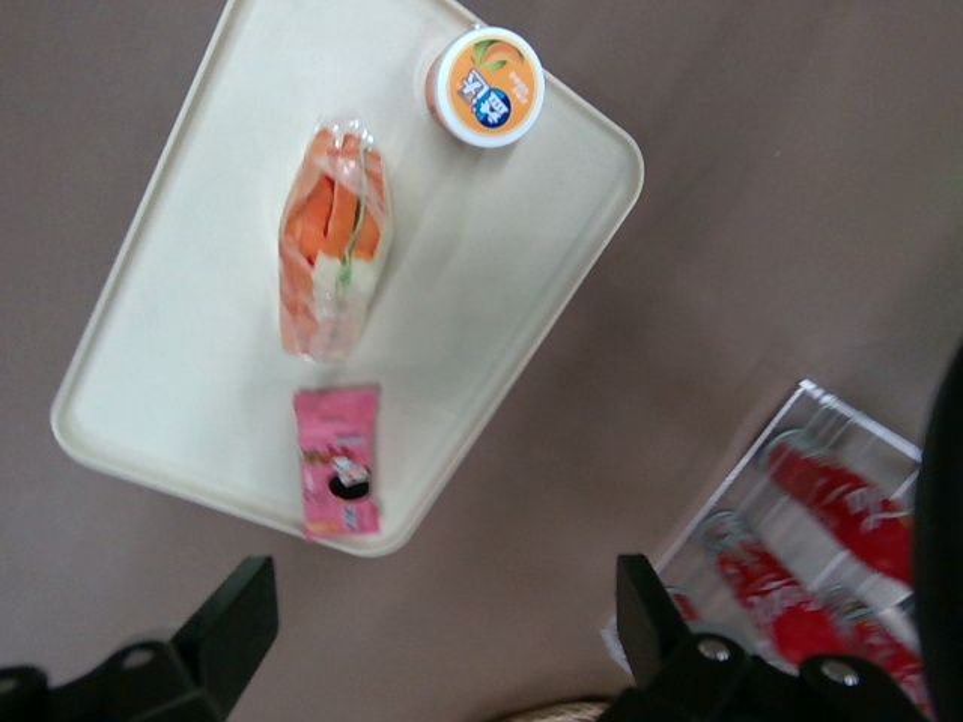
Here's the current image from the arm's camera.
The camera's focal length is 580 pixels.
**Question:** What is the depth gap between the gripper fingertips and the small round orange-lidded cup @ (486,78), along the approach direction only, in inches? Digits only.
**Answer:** 5.8

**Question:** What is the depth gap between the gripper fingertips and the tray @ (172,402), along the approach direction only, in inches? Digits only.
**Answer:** 9.7

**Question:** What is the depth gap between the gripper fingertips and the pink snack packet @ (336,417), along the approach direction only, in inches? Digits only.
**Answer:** 9.7

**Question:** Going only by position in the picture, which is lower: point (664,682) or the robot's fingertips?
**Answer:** point (664,682)

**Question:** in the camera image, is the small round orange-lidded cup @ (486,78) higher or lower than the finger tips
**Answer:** higher

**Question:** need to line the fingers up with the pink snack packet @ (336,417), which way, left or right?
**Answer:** left

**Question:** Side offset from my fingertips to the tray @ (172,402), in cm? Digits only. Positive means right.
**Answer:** -21.1

